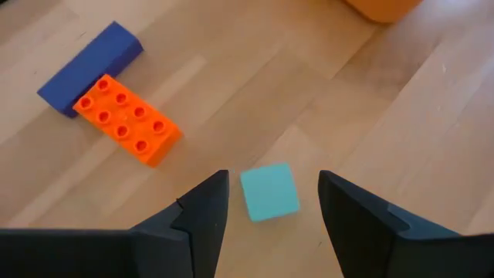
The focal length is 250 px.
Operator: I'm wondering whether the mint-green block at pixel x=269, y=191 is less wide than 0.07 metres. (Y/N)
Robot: Y
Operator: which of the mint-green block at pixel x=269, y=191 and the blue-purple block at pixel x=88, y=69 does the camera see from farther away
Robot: blue-purple block
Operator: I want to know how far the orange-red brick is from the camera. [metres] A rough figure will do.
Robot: 0.17
